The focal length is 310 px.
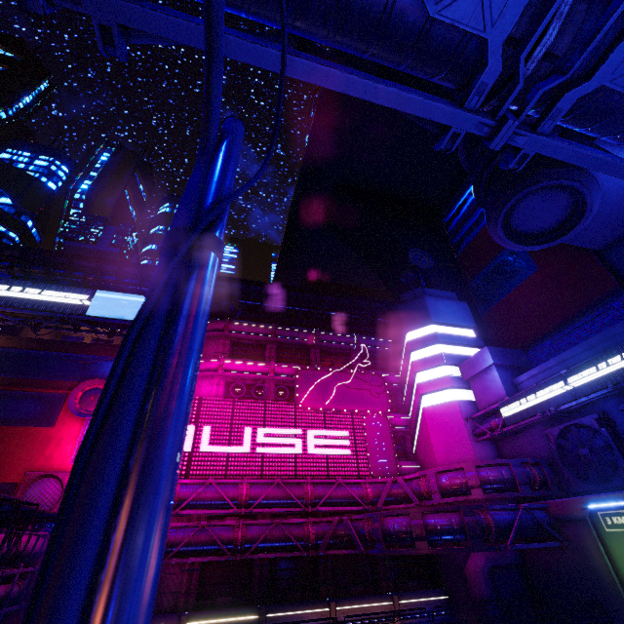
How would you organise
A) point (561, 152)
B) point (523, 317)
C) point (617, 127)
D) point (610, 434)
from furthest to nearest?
1. point (523, 317)
2. point (610, 434)
3. point (617, 127)
4. point (561, 152)

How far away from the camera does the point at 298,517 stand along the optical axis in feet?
84.9

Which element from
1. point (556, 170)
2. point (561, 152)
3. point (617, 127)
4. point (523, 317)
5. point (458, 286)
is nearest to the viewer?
point (561, 152)

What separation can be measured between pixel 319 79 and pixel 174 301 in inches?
144

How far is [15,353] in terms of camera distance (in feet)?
113

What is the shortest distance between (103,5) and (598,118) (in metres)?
6.13

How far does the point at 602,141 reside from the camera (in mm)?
19625

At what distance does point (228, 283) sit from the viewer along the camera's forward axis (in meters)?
43.1

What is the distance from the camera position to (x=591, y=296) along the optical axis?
2722 centimetres

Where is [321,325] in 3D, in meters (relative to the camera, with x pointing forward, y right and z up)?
(45.56, 1.35, -1.92)

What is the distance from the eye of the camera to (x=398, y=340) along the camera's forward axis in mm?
37188

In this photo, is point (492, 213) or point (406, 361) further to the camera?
point (406, 361)

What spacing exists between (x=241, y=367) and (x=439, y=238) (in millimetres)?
40857

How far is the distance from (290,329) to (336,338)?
18.5 ft

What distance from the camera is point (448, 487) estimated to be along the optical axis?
72.5 ft

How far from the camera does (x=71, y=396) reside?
3195cm

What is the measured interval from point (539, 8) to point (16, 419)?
44.4m

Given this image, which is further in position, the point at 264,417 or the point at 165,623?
the point at 264,417

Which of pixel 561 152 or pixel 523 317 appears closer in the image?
pixel 561 152

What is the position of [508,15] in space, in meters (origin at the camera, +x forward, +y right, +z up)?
(3.04, 1.92, 2.90)

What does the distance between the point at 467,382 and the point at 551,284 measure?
41.9 feet

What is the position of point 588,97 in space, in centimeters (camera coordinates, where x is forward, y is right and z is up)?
(409, 362, 282)

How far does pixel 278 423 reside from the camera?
28219 millimetres
